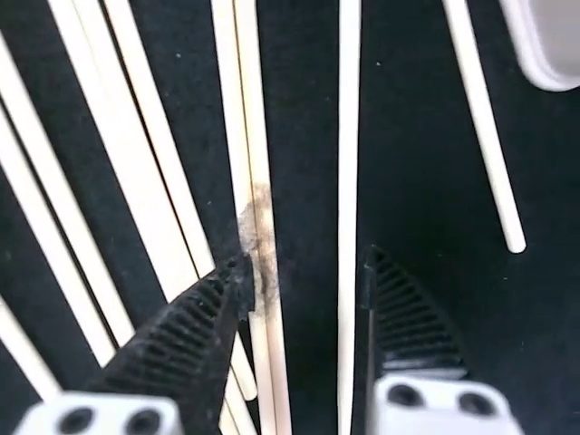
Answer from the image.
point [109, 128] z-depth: 11.9cm
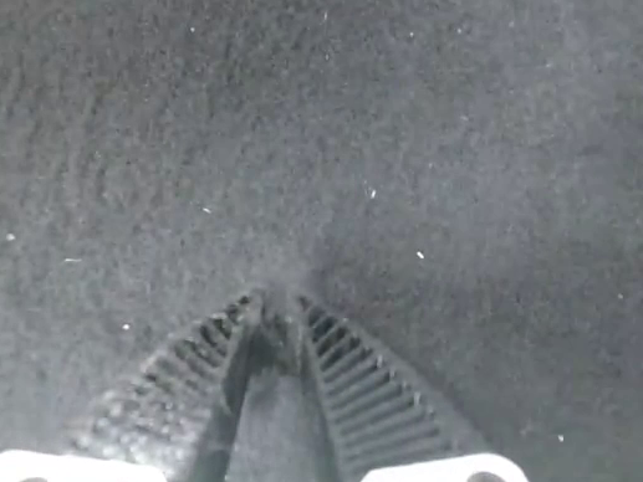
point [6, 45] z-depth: 13.5cm
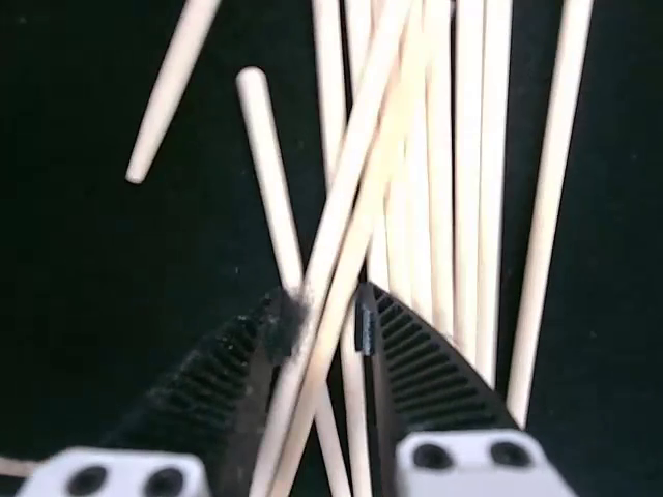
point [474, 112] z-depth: 11.4cm
